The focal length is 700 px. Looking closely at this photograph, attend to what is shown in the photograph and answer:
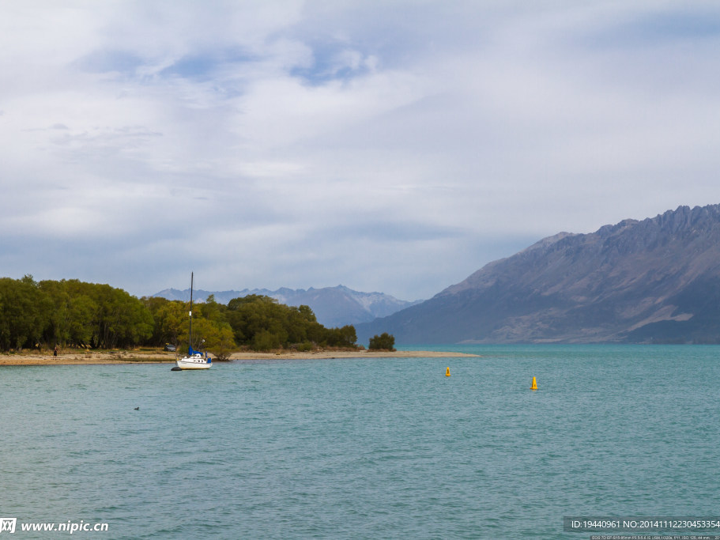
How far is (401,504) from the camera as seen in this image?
2844 centimetres

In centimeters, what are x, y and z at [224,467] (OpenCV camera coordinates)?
(-687, 1000, 3515)

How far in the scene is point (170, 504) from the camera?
27679 millimetres

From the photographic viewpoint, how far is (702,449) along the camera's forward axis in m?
43.1

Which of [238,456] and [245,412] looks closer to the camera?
[238,456]

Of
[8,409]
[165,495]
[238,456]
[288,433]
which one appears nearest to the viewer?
[165,495]

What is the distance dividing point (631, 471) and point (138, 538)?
2446 cm

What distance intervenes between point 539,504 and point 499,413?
3370cm

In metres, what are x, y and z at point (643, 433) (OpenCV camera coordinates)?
(19.98, 11.55, 49.59)

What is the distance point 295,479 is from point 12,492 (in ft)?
39.7

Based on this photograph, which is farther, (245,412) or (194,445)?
(245,412)

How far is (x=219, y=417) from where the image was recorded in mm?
56372

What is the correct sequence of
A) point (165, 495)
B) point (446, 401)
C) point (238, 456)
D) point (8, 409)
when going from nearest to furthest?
1. point (165, 495)
2. point (238, 456)
3. point (8, 409)
4. point (446, 401)

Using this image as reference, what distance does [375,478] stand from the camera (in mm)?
33267

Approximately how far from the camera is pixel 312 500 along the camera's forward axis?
28.8 metres

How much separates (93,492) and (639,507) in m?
22.5

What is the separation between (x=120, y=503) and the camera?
27.5m

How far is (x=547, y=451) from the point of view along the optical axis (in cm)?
4169

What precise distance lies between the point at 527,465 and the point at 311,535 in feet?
55.5

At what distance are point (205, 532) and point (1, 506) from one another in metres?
8.94

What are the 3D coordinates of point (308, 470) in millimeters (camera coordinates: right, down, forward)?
(-2568, 10034, 34795)

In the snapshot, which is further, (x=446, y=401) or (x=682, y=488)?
(x=446, y=401)

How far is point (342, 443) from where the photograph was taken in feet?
144
